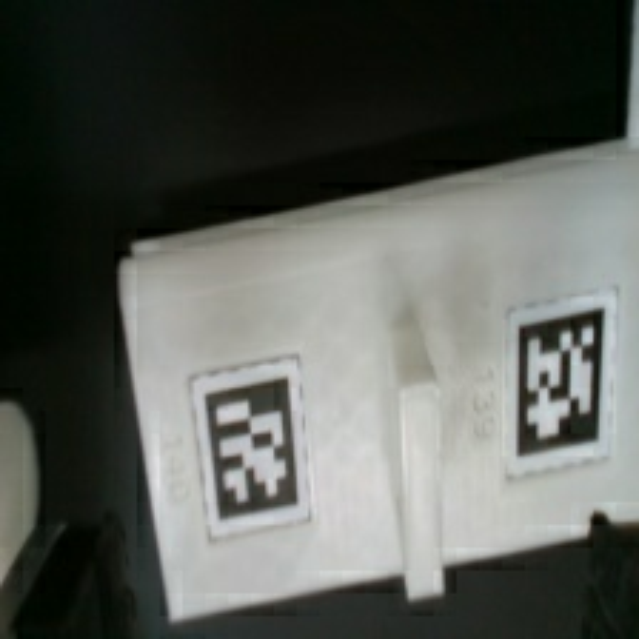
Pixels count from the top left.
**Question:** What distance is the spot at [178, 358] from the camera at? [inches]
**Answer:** 4.1 inches

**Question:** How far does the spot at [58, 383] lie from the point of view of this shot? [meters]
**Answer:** 0.118 meters

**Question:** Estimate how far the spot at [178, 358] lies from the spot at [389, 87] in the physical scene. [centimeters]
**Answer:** 6.1 centimeters

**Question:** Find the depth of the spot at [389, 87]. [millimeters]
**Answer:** 106 millimeters

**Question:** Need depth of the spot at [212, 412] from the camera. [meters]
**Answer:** 0.108 meters

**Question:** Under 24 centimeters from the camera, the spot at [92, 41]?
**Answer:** yes

